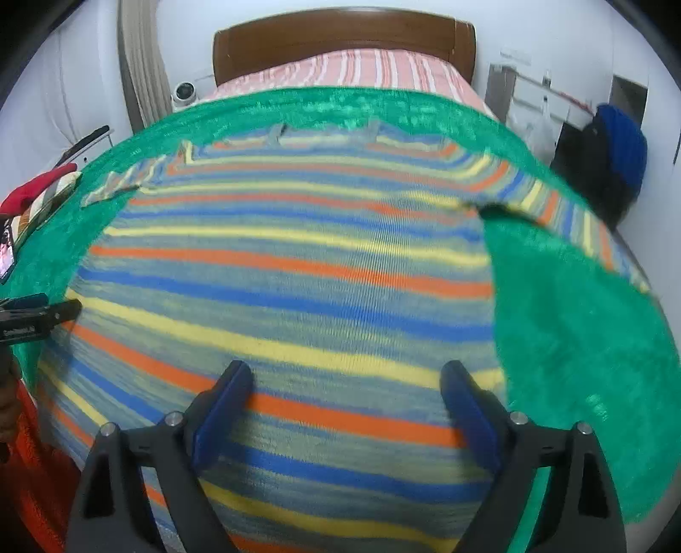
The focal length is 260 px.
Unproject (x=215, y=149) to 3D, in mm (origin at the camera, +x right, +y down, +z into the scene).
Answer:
(-202, -221, 327)

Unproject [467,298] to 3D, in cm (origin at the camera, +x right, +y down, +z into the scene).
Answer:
(7.1, 0.5, 14.0)

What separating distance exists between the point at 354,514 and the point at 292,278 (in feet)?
0.412

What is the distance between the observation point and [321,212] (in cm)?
18.9

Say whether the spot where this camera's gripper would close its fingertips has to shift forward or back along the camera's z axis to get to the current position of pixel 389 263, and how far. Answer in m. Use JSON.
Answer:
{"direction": "forward", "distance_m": 0.026}

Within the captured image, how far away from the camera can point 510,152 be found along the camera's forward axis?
0.326m

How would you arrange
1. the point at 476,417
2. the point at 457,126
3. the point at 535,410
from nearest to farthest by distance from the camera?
the point at 476,417, the point at 535,410, the point at 457,126

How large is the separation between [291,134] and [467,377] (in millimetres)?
393

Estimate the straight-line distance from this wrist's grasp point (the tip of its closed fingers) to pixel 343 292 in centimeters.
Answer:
3.8

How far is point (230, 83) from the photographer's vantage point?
1.240 m

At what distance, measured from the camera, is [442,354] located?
12.2 centimetres

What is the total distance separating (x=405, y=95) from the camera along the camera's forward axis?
636 mm

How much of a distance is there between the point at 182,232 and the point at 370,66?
1.390m

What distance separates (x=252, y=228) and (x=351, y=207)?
0.076 m

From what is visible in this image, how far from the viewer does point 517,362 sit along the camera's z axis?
0.390 ft

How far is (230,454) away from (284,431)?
2.8cm

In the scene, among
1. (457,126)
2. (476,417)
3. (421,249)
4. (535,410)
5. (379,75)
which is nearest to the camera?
(476,417)

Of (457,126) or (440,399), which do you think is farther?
(457,126)

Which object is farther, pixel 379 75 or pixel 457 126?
pixel 379 75

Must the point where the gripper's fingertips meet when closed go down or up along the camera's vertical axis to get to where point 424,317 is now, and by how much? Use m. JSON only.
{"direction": "up", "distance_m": 0.022}

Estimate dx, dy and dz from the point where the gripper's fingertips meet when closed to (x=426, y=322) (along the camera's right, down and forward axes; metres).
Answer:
(0.041, -0.020, 0.002)

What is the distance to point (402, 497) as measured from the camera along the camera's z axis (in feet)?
0.261

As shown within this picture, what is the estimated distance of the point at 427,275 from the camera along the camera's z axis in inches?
5.87

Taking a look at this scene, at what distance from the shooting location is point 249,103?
2.016ft

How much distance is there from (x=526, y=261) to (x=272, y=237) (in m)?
0.194

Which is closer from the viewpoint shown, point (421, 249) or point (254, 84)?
point (421, 249)

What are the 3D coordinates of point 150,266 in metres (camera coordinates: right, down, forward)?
(-0.149, -0.018, 0.158)
